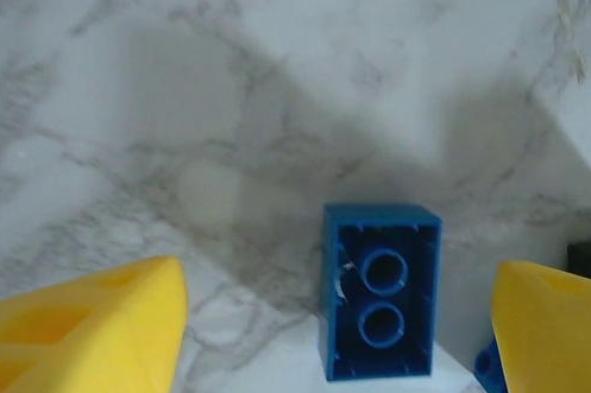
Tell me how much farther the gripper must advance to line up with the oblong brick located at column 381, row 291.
about 2.3 centimetres

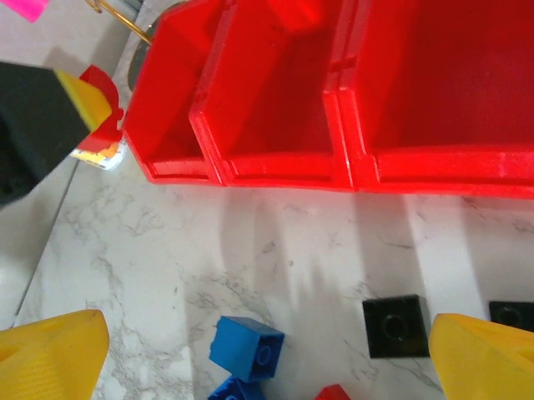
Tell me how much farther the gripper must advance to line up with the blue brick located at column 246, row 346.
about 9.0 centimetres

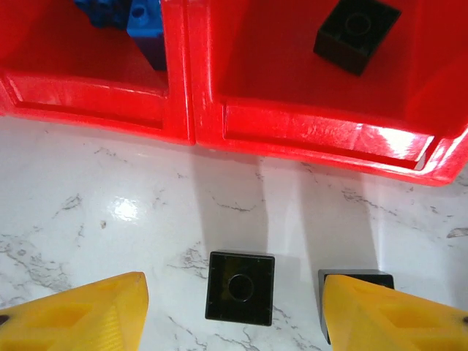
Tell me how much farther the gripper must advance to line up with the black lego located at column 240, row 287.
about 3.4 centimetres

